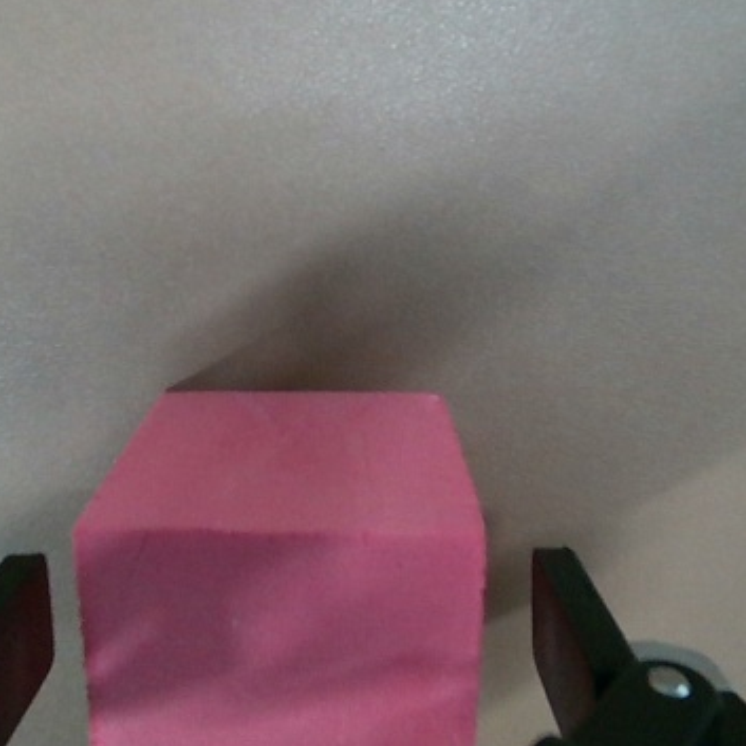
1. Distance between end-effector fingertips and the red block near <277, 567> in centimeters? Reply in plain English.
roughly 5 centimeters
